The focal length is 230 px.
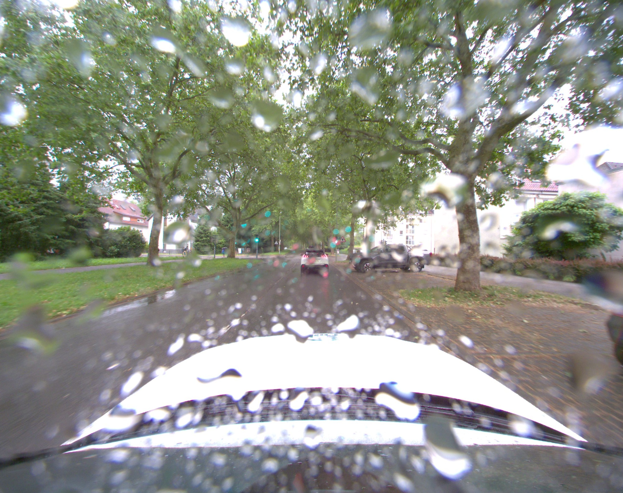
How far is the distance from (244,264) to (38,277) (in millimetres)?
11396

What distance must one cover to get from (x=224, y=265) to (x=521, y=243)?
21.5 m

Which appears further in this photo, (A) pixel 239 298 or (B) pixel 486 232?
(B) pixel 486 232

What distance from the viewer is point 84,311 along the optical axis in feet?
18.5

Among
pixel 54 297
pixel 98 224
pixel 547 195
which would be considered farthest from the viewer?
pixel 98 224

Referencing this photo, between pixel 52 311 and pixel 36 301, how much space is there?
1.17 metres

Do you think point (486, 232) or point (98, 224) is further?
point (98, 224)

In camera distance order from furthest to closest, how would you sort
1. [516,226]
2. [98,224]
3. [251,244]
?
[251,244] > [98,224] > [516,226]

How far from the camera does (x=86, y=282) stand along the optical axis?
8.58 metres

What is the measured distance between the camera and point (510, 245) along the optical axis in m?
17.8

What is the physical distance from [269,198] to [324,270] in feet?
73.9

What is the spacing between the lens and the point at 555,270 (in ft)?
35.1

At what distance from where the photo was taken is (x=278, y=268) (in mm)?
17266

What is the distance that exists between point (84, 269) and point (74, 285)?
757 cm

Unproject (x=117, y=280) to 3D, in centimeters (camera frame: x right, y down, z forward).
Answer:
(-811, 142, 954)

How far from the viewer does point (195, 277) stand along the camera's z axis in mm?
11161

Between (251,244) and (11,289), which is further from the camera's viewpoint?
(251,244)

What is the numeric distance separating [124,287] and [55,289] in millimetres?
1655

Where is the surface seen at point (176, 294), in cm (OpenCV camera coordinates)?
(-471, 162, 786)

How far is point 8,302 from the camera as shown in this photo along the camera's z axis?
5.43 meters

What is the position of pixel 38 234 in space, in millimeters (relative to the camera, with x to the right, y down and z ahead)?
(-24047, -948, 20209)

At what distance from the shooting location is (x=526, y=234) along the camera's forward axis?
14.3 m

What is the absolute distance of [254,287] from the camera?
30.1 ft
